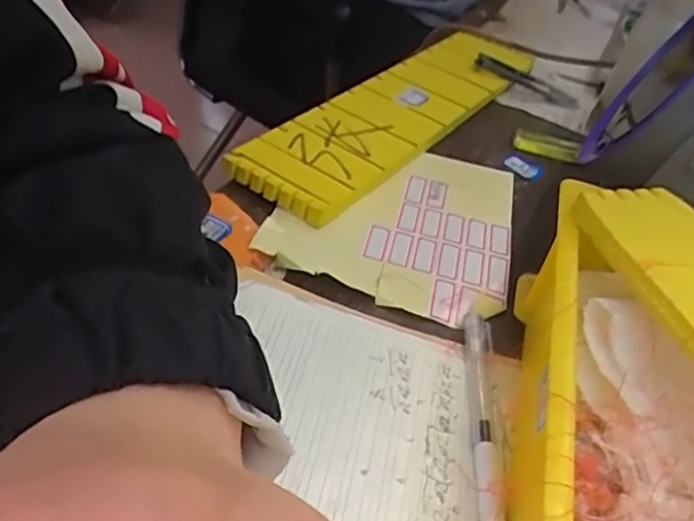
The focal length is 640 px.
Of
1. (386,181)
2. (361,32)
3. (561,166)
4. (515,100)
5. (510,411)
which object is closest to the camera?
(510,411)

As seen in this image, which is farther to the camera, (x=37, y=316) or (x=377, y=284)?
(x=377, y=284)

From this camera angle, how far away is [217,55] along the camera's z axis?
0.995 m

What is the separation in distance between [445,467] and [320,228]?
16.6 cm

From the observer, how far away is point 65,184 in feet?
0.698

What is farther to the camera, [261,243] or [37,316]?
[261,243]

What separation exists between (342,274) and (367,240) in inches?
1.62

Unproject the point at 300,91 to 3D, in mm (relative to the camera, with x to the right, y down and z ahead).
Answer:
(-62, -228, 863)

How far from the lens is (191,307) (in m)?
0.181

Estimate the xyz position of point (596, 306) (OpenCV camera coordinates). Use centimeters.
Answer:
(11.5, 2.1, 29.4)

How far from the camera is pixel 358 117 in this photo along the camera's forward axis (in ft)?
1.566

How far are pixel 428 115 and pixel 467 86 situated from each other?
2.58 inches

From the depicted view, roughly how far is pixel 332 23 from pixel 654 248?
0.575m

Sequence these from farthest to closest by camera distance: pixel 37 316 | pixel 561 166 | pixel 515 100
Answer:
pixel 515 100
pixel 561 166
pixel 37 316

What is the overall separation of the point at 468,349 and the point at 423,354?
0.028m

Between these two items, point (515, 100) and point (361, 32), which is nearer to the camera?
point (515, 100)

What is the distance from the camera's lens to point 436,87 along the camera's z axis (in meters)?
0.538

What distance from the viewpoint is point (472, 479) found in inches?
10.77

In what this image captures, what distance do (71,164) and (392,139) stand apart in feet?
0.917

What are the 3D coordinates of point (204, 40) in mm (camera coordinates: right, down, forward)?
(-223, -345, 1003)

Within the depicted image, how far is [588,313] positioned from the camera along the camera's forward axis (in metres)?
0.298

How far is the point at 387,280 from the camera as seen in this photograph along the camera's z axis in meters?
0.365

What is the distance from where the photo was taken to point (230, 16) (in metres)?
0.944
